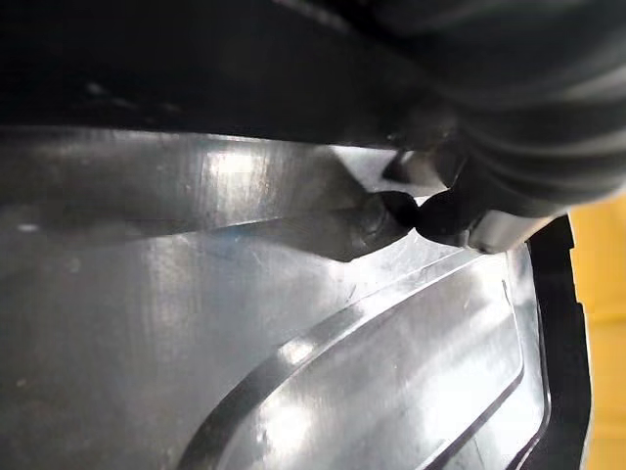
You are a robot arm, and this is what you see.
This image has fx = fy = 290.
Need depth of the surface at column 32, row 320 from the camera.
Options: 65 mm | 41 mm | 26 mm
65 mm
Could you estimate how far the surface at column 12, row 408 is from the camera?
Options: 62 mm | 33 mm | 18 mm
62 mm
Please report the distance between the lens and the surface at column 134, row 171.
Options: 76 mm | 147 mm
76 mm
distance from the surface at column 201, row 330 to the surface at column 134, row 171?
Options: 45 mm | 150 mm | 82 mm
45 mm
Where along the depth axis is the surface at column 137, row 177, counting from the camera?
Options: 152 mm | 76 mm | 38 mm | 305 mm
76 mm
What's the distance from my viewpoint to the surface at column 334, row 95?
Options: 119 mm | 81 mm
81 mm
